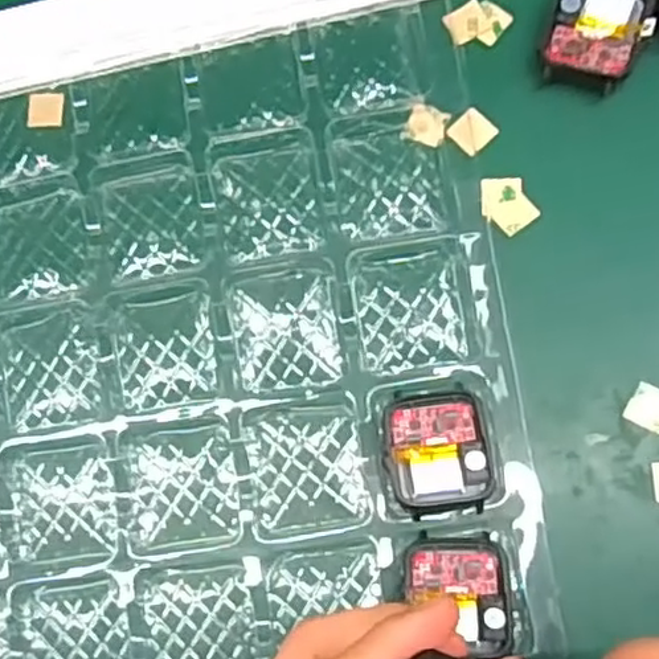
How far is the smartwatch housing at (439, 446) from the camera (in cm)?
30.2
